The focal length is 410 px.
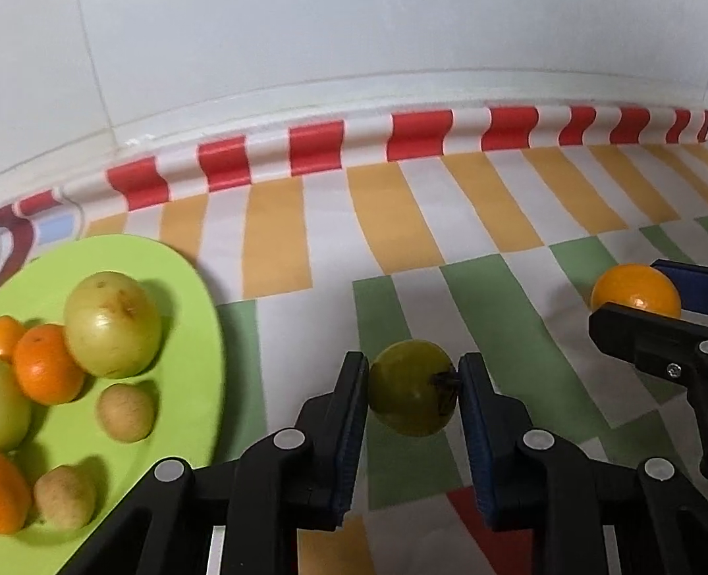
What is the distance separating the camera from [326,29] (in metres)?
0.230

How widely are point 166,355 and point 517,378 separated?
16.2 centimetres

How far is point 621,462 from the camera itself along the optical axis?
0.132 m

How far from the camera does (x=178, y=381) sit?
0.164 metres

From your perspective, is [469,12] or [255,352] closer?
[255,352]

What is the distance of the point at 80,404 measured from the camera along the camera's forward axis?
6.54 inches

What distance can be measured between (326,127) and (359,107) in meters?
0.031

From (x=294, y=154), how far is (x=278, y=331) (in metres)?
0.136

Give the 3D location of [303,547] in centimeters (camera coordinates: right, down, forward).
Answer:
(-2.2, 9.7, 12.8)

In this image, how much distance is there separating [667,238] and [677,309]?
0.479ft

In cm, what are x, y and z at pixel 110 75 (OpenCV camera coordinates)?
(-17.9, -14.2, 21.9)

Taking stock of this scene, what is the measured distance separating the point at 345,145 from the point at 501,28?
0.488 feet

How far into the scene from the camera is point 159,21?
0.201 metres

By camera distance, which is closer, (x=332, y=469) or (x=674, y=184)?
(x=332, y=469)

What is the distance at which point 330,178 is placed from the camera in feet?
0.913

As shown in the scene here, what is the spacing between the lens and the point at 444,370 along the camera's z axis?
0.374 ft

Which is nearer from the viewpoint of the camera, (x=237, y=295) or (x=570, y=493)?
(x=570, y=493)

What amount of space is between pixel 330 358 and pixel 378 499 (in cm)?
6.8

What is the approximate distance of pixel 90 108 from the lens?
23.2 centimetres

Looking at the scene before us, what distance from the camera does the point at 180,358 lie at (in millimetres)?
171

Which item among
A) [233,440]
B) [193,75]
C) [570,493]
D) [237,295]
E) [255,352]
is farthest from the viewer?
[193,75]

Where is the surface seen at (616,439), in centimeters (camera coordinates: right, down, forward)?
(11.1, 6.9, 14.0)

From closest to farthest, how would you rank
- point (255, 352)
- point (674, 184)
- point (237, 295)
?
point (255, 352), point (237, 295), point (674, 184)
